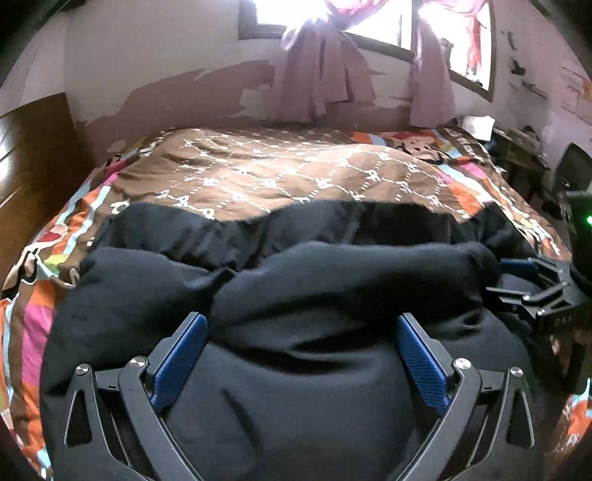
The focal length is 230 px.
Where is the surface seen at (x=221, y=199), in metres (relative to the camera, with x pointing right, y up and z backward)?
(-0.126, 0.077, -0.341)

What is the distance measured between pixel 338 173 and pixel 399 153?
0.589 ft

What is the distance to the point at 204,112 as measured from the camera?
78.9 cm

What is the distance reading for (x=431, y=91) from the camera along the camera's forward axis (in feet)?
2.75

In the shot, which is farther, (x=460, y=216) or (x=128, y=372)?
(x=460, y=216)

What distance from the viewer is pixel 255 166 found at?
0.44 meters

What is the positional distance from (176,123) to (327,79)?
674 mm

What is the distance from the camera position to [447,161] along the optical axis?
0.81 meters

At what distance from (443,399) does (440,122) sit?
1368 mm

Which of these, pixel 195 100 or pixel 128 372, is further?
pixel 195 100

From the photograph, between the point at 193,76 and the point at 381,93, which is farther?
the point at 381,93

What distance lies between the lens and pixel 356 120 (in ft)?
3.09

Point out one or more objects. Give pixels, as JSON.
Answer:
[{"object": "large black garment", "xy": [296, 296]}]

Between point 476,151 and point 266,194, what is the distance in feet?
3.72

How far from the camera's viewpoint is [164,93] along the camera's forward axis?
0.67 m

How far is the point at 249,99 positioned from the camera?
809mm

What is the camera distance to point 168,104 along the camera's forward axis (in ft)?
2.33

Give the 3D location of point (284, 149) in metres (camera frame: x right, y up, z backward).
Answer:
(-0.046, 0.303, -0.645)
